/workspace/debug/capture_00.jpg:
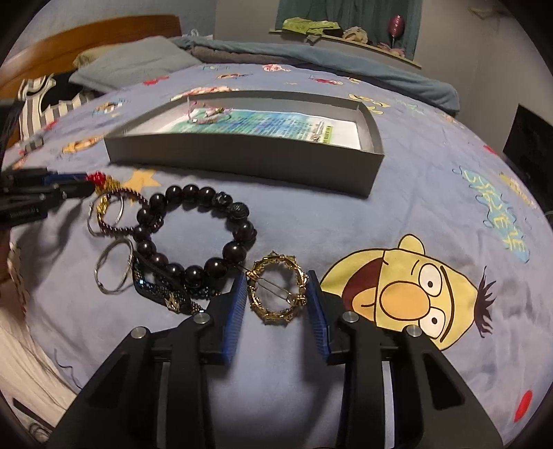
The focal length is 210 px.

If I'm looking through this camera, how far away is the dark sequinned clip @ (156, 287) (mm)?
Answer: 123 millimetres.
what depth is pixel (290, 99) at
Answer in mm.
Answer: 273 millimetres.
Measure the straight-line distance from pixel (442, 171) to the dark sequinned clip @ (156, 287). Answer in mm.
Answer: 329 millimetres.
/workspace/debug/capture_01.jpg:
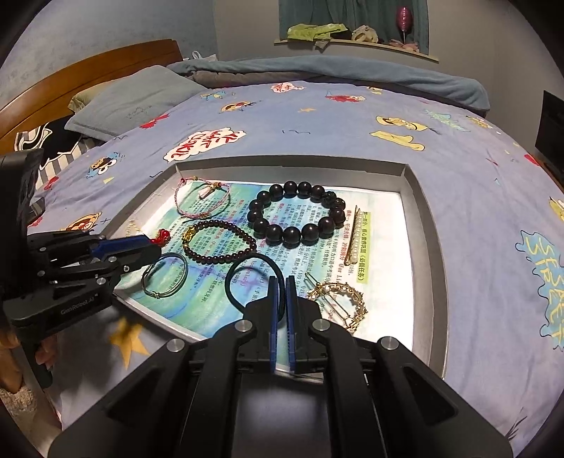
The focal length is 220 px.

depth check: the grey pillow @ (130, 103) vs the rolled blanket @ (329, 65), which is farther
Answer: The rolled blanket.
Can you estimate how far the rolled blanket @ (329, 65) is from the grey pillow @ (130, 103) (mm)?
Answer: 926 millimetres.
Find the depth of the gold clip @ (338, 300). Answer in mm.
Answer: 131 millimetres.
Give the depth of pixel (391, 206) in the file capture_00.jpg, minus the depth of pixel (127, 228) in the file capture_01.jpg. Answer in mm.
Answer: -70 millimetres.
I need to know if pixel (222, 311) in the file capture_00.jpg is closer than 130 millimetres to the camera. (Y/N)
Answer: Y.
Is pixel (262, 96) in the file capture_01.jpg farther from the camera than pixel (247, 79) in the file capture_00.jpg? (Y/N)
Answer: Y.
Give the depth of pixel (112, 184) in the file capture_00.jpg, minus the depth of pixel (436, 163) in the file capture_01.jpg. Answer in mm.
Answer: -89 millimetres.
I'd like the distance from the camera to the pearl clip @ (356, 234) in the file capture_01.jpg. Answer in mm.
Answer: 170 millimetres.
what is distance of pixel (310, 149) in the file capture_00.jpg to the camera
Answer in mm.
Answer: 132 millimetres.
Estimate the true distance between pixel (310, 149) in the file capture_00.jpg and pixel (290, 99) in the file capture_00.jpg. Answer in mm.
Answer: 197 millimetres.
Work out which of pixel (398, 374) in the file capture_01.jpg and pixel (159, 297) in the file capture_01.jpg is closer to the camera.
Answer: Pixel (398, 374) in the file capture_01.jpg.
